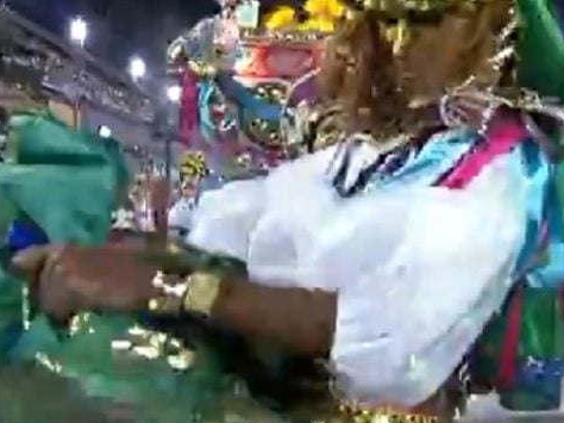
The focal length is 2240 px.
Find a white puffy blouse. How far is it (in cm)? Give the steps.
Position in the image: (383, 256)
Opposite edges: (196, 215), (511, 285)
Size in pixels = sqrt((511 - 196)^2 + (285 - 215)^2) = 323 px
True size ≈ 41.1 cm
Depth = focal length * true size / size in pixels = 2240 * 41.1 / 323 = 285.0 cm
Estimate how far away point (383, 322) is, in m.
2.81
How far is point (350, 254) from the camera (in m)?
2.86
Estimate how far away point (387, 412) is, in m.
2.90
